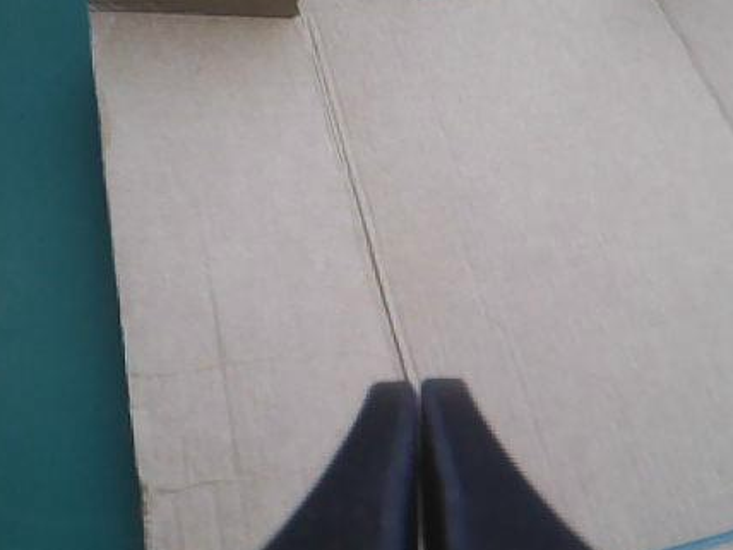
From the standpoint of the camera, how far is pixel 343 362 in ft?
1.02

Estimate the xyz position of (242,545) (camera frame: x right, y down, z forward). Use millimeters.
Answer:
(-40, 87, 283)

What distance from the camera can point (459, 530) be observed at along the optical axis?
3.17 inches

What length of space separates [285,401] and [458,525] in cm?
22.7

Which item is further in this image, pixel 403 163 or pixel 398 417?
pixel 403 163

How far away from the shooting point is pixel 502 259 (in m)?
0.33

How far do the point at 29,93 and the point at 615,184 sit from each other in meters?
0.25

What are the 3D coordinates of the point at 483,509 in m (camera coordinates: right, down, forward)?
(0.011, 0.023, 0.084)

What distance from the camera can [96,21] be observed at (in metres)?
0.38

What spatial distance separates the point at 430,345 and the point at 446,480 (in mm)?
224

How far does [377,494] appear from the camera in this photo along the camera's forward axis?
0.288 ft

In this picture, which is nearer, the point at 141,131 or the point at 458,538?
the point at 458,538

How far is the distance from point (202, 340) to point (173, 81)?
123 mm

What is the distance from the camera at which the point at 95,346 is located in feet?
1.04

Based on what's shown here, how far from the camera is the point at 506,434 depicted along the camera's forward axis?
0.977ft

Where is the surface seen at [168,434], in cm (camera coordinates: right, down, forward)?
(-6.8, 5.4, 30.1)

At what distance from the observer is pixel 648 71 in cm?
36.6

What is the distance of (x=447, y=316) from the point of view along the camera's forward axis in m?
0.32

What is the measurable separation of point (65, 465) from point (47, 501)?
12 mm

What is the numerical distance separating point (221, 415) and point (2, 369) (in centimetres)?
8.1

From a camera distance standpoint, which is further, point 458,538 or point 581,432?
point 581,432
